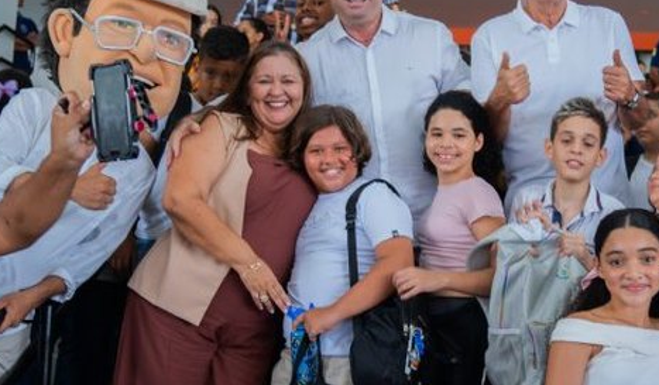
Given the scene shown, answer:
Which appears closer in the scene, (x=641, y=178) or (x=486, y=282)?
(x=486, y=282)

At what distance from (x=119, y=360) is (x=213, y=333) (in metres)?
0.29

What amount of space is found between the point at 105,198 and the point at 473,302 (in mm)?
1223

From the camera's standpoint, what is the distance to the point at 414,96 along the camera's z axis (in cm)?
403

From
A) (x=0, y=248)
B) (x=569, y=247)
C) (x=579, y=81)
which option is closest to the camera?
(x=0, y=248)

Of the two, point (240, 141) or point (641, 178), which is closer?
point (240, 141)

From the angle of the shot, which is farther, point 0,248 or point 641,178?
point 641,178

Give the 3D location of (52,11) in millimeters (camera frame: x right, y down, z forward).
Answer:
(-732, -484, 3244)

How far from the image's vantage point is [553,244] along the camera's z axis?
326 centimetres

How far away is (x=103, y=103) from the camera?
2354 millimetres

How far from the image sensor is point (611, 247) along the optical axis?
294 cm

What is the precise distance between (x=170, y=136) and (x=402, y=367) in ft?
3.55

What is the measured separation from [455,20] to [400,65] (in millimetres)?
11521

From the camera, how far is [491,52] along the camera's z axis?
4.05 meters

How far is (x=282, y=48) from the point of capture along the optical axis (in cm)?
369

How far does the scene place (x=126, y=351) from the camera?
3545 millimetres

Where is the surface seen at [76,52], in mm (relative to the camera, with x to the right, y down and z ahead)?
(-655, -366, 3166)

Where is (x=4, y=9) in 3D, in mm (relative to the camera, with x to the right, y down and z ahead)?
(-2343, -1339, 8889)

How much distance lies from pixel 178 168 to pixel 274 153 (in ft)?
1.04

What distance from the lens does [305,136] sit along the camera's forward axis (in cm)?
363

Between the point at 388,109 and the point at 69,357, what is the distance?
64.0 inches

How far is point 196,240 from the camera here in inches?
137

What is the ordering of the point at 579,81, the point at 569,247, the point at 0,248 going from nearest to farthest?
the point at 0,248 → the point at 569,247 → the point at 579,81
